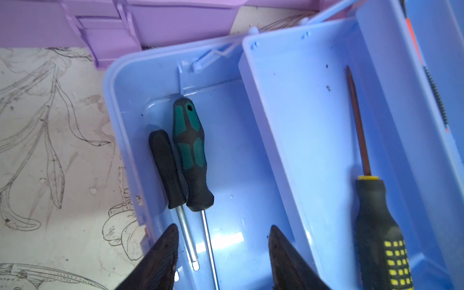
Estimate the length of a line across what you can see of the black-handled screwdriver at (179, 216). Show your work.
Real size: about 14.5 cm
Edge pixels: (155, 130), (195, 270)
Size in pixels = sqrt((195 - 155)^2 + (270 - 130)^2) = 146 px
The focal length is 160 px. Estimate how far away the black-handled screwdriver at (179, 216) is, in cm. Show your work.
Depth = focal length * real size / size in pixels = 160 * 14.5 / 146 = 15.9 cm
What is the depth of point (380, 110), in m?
0.143
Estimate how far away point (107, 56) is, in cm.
16.5
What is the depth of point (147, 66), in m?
0.121
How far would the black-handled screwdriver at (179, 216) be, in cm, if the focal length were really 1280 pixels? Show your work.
Depth = focal length * real size / size in pixels = 1280 * 14.5 / 146 = 127.1 cm
